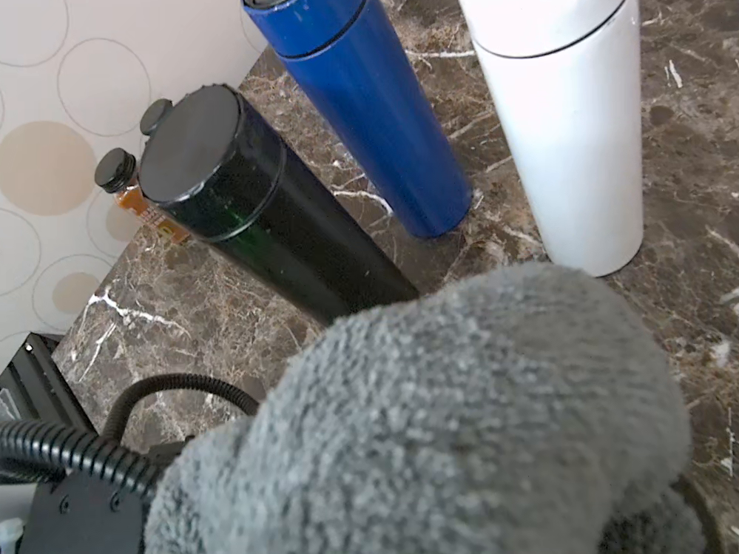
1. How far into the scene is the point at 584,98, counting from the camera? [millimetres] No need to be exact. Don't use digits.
two hundred four millimetres
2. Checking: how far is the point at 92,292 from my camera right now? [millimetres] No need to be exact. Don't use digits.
six hundred seventy millimetres
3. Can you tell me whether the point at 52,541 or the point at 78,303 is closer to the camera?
the point at 52,541
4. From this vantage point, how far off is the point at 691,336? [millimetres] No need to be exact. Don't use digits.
three hundred millimetres
